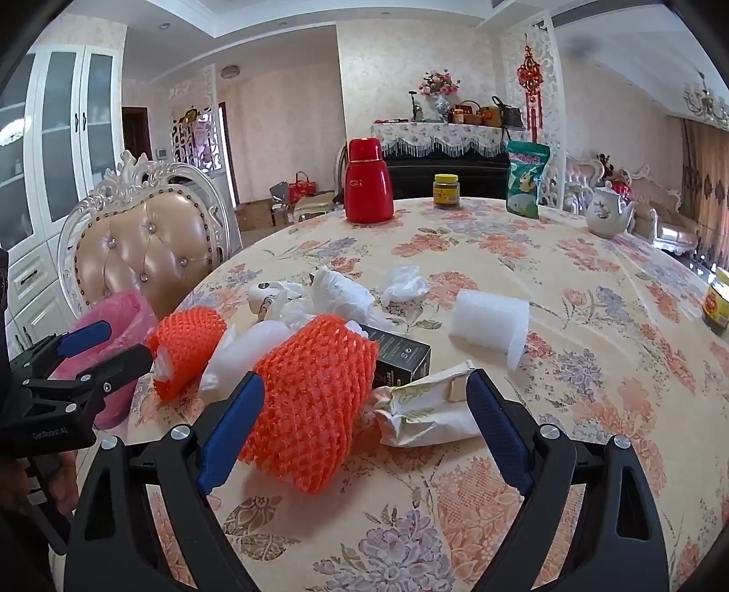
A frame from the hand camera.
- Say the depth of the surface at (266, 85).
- approximately 305 centimeters
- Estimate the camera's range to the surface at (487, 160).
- approximately 227 centimeters
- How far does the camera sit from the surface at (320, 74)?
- approximately 300 centimeters
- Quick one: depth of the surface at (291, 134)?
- approximately 347 centimeters
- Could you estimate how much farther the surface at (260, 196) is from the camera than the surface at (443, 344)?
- approximately 361 centimeters
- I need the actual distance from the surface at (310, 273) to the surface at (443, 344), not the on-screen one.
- approximately 28 centimeters
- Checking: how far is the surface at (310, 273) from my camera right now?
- approximately 49 centimeters
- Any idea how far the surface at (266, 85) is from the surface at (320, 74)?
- approximately 83 centimeters
